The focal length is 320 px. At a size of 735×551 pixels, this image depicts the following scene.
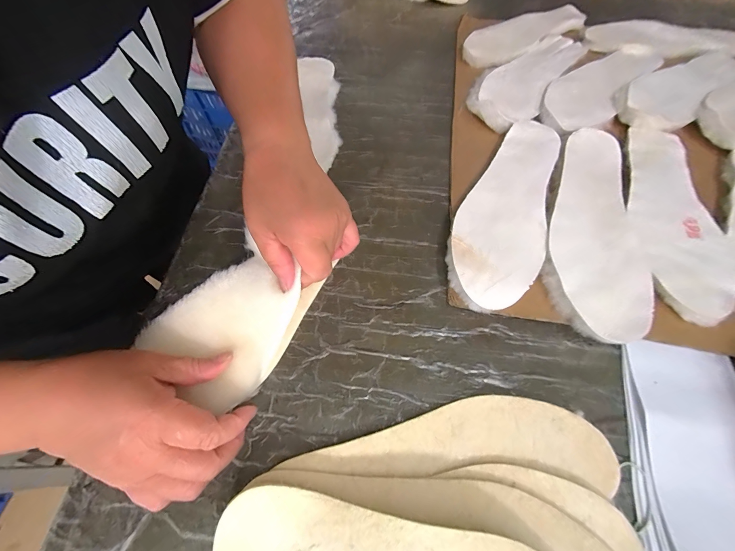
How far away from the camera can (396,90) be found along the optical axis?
49.6 cm

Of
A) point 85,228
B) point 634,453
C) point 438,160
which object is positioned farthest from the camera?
point 438,160

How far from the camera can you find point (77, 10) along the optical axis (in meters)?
0.169

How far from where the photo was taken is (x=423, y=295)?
1.062ft

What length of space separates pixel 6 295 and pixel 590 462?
0.436 metres

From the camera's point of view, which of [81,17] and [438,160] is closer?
[81,17]

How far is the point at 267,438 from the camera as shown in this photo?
10.03 inches

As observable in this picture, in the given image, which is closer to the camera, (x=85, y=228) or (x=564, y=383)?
(x=85, y=228)

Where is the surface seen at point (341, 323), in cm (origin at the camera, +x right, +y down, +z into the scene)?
(-2.6, 4.7, 30.7)

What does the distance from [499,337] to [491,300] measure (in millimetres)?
39

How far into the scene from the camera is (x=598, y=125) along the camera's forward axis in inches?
16.29

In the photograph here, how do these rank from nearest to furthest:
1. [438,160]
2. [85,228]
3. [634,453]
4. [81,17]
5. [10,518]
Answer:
[81,17] → [85,228] → [634,453] → [438,160] → [10,518]

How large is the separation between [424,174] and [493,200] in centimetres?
9.8

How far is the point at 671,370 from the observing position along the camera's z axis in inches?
11.10

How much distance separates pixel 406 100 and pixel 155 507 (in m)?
0.538

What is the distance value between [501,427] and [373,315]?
0.473 ft

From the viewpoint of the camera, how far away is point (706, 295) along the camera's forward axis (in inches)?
11.65

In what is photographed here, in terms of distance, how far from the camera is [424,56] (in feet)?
1.811

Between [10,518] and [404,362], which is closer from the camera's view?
[404,362]

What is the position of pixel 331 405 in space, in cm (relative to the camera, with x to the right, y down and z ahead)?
(-3.1, 11.1, 26.9)

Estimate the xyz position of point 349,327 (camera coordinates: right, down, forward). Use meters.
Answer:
(-0.018, 0.050, 0.306)

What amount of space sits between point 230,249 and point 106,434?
0.650ft

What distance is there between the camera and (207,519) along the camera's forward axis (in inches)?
8.90
